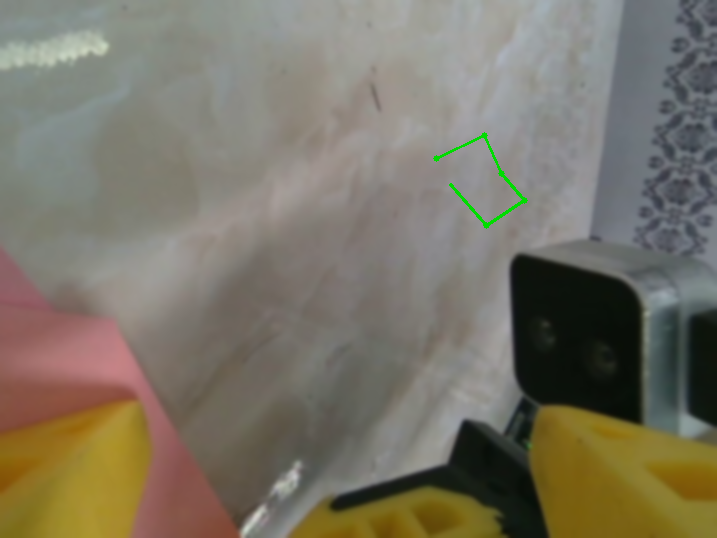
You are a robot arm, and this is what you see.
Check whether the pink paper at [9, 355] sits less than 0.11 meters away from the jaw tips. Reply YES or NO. YES
